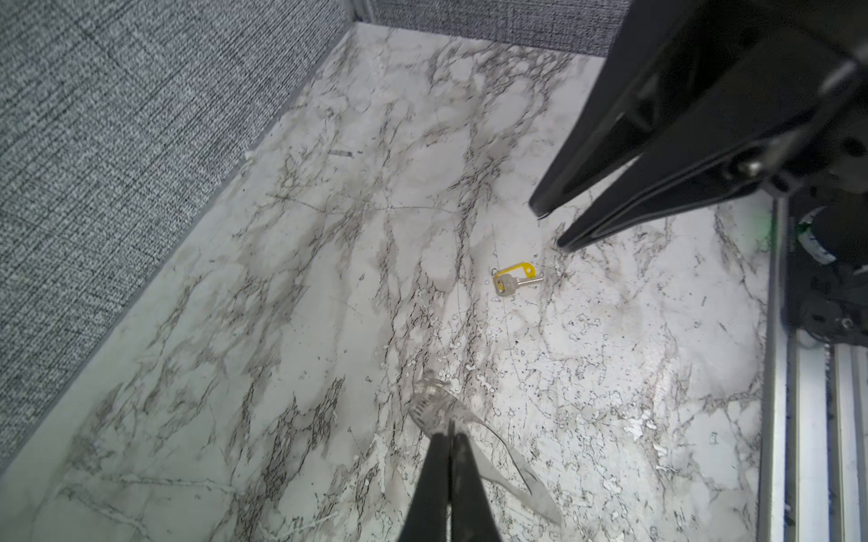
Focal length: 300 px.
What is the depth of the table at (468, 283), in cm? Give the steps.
True size ~ 74.4 cm
Opposite edges: (150, 283), (765, 283)
Apparent size = 765 - 150 = 615 px
Depth = focal length * true size / apparent size = 300 * 74.4 / 615 = 36.3 cm
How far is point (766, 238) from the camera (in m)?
0.34
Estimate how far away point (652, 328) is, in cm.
31.3
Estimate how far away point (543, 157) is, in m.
0.41
